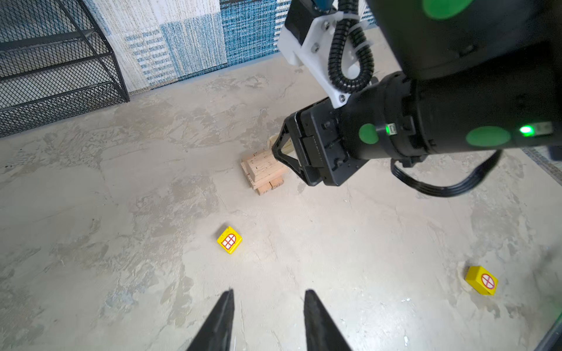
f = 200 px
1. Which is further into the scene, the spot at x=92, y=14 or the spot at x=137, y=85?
the spot at x=137, y=85
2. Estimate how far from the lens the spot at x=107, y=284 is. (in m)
0.288 metres
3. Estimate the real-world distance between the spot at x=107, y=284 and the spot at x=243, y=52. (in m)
0.534 metres
